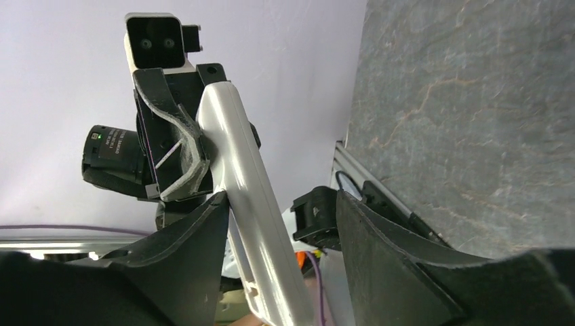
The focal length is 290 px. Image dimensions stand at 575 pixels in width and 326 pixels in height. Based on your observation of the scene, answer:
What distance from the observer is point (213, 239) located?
11.1 centimetres

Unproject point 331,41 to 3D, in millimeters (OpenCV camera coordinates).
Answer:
(103, -275, 656)

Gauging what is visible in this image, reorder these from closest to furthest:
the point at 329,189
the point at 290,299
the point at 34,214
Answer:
the point at 290,299 → the point at 329,189 → the point at 34,214

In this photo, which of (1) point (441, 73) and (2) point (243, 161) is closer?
(2) point (243, 161)

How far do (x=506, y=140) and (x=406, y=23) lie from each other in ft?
0.852

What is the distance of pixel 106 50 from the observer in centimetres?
60.7

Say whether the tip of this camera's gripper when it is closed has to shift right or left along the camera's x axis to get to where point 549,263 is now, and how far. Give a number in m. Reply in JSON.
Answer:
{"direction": "right", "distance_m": 0.032}

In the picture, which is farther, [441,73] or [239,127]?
[441,73]

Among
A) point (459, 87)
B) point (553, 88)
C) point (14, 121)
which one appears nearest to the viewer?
point (553, 88)

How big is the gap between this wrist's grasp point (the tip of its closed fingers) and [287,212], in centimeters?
31.9

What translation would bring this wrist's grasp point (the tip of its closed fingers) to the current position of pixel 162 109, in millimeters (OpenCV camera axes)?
(-78, -52, 38)

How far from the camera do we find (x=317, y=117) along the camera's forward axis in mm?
716

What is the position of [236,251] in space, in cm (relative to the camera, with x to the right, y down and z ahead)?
(-2.7, 4.8, 15.9)

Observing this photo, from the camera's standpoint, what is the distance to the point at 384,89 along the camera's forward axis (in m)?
0.505

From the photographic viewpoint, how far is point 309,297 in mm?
137

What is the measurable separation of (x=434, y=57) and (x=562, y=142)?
0.195 m

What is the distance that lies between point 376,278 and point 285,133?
2.122 ft

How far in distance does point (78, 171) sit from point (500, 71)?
0.819 metres

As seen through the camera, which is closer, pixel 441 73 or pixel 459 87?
pixel 459 87

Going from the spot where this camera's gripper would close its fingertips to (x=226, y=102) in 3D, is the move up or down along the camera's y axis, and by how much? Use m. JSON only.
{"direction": "up", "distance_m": 0.048}

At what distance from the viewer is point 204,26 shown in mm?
616

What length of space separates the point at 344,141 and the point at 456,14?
15.73 inches

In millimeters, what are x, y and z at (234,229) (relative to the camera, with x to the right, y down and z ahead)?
(-27, 35, 157)

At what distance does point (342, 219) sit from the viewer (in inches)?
5.33

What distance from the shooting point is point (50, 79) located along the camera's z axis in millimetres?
614

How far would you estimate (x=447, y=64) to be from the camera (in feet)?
1.153

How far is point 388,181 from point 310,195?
0.140m
